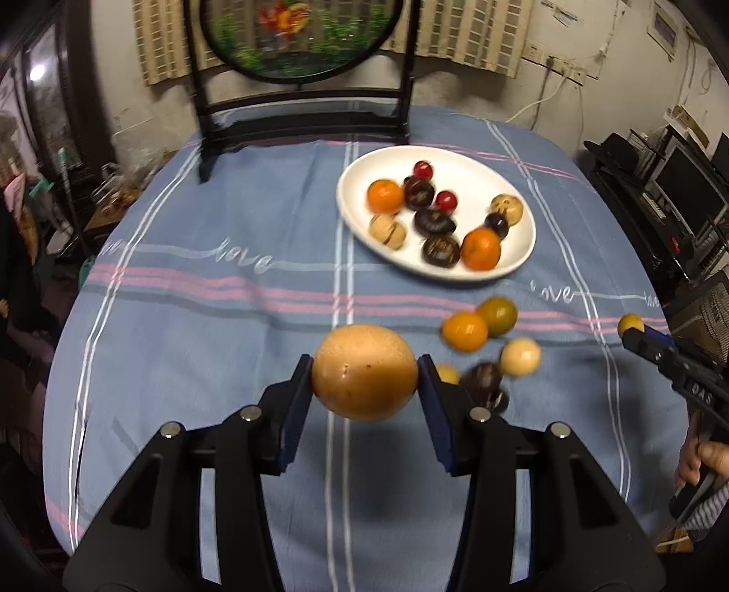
In a depth visualization where nearer surfaces are drawn brighter, which would appear brighter, the tan oval fruit at pixel (365, 371) or the cream ball?
A) the tan oval fruit
B) the cream ball
A)
Suppose the cream ball gets carried past the tan oval fruit at pixel (365, 371) to its far side. Would it go right or left across the image?
A) right
B) left
B)
Would the cream ball need a longer hook than the tan oval fruit at pixel (365, 371) to pull it in to the camera?
A) yes
B) no
A)
If the tan oval fruit at pixel (365, 371) were turned to face toward the cream ball, which way would it face in the image, right or left?
A) left
B) right
B)
